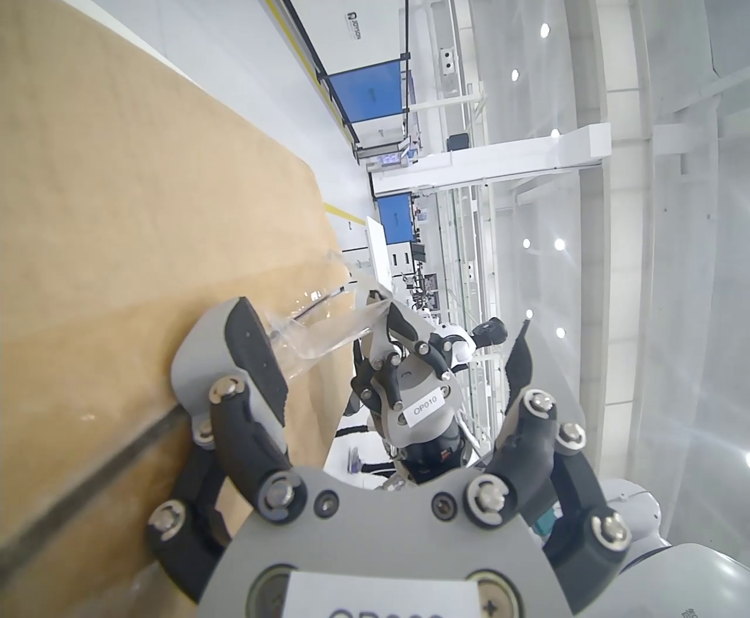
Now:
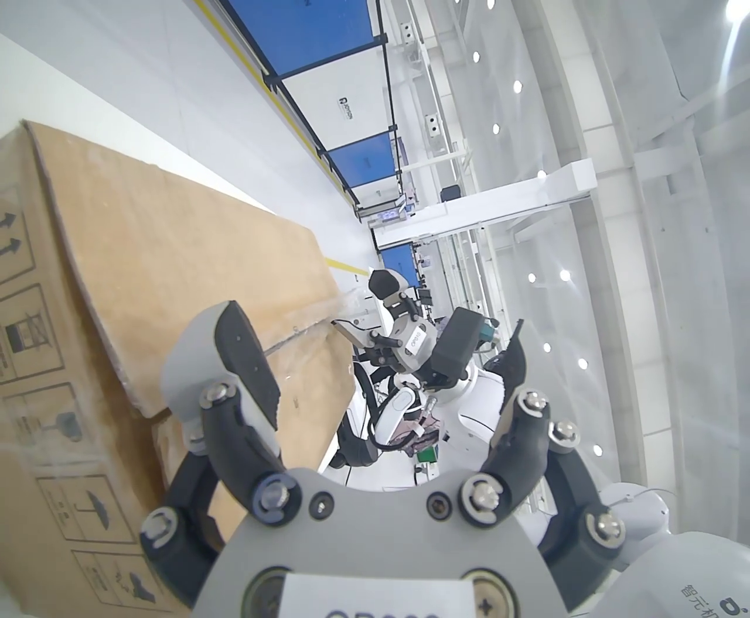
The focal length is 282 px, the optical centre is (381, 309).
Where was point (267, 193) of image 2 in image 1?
[257, 118]
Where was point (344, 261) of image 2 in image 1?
[338, 206]
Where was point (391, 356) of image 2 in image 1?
moved
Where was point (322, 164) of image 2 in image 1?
[321, 90]
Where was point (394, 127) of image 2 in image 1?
[406, 56]
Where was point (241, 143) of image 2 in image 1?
[228, 53]
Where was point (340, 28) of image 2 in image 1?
out of view
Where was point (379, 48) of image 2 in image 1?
out of view
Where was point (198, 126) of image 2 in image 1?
[178, 26]
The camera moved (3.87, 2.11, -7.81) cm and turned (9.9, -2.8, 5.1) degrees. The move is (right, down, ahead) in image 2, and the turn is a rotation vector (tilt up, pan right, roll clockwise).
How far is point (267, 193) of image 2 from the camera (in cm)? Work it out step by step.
In image 1: (257, 118)
Lens distortion: too large to triangulate
Estimated depth: about 209.9 cm
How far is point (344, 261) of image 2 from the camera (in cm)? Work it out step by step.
In image 1: (338, 206)
Lens distortion: small
Without the rotation = (338, 206) rotated by (-9.9, 2.8, -5.1) degrees = (347, 262)
Disparity in x = 347 - 344 = 3 px, too small to triangulate
Estimated depth: about 398.4 cm
